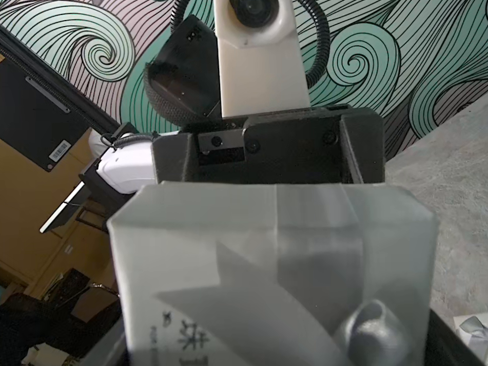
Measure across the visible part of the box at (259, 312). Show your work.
Physical size ≈ 6.7 cm
Endpoints: (123, 312), (429, 312)
Size in the image = 429 − 123 = 306 px
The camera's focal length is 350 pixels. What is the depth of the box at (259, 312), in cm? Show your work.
Depth = focal length × physical size / size in the image = 350 × 6.7 / 306 = 7.7 cm
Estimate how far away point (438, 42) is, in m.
0.677
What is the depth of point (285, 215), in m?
0.079
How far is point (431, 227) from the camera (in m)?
0.078
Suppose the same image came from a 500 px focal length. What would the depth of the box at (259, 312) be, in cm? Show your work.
Depth = focal length × physical size / size in the image = 500 × 6.7 / 306 = 10.9 cm
